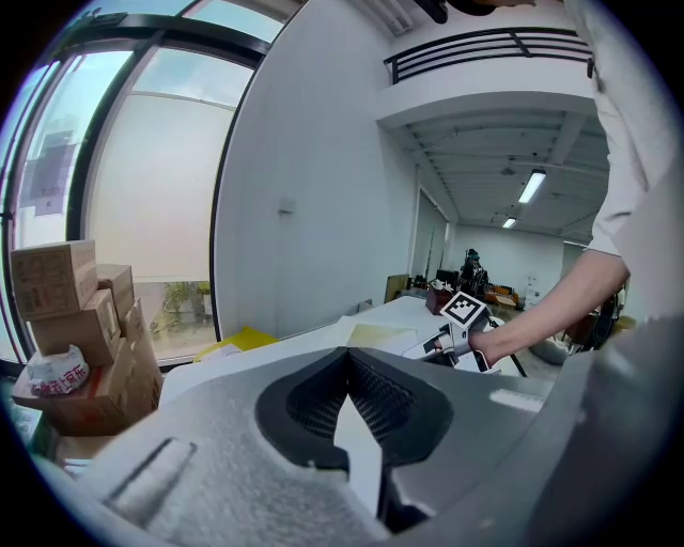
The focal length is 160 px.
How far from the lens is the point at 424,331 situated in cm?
54.4

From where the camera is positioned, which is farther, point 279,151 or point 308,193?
point 308,193

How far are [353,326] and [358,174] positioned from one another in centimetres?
131.3

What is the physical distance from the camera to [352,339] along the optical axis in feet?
1.291

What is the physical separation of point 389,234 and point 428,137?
1505 mm

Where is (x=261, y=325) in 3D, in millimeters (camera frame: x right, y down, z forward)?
(-514, 348, 910)

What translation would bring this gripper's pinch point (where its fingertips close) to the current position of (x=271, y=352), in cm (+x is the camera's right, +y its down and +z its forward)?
(-19.8, 16.5, 26.8)

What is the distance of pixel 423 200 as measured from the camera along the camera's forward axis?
2985mm

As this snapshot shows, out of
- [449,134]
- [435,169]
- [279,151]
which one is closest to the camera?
[279,151]

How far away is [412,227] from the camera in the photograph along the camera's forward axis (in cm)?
226.5

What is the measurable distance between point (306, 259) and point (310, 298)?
11.73 inches

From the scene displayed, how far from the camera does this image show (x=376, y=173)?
1.465 metres

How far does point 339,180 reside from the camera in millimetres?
1152

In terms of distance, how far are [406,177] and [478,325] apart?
2249 millimetres

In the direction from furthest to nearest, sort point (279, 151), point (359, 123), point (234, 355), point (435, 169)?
point (435, 169), point (359, 123), point (279, 151), point (234, 355)

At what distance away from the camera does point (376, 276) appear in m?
1.761

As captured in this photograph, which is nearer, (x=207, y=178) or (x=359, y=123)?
(x=207, y=178)

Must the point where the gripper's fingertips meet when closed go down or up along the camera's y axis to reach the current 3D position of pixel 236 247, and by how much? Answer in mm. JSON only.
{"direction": "up", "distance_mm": 169}

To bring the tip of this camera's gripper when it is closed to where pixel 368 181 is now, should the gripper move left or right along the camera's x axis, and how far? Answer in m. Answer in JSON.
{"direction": "right", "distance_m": 0.219}

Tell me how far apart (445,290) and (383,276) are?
43.79 inches

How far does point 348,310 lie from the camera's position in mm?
1510

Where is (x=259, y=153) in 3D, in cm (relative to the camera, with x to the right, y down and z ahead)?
(-46.7, -64.1, 71.6)

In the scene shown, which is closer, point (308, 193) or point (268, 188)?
point (268, 188)

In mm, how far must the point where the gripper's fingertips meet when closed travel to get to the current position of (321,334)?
420

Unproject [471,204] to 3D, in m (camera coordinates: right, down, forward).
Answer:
(3.385, -1.722, 3.452)

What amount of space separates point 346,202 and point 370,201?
330 mm

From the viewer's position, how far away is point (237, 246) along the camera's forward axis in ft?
2.464
